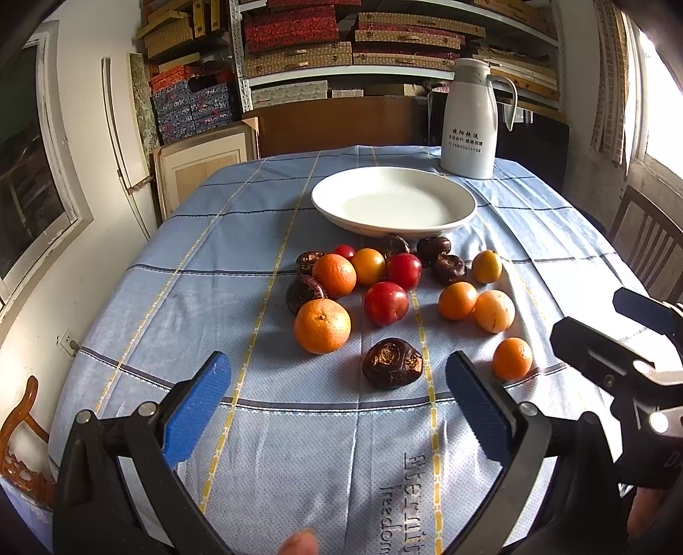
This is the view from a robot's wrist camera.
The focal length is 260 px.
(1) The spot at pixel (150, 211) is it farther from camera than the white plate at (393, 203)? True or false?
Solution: True
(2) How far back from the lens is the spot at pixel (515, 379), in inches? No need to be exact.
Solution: 7 inches
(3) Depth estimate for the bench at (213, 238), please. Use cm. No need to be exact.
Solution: 39 centimeters
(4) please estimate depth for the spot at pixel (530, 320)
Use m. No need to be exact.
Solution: 0.22 meters
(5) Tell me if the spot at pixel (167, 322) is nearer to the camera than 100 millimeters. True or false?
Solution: False
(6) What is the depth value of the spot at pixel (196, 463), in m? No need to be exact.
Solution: 0.14 meters
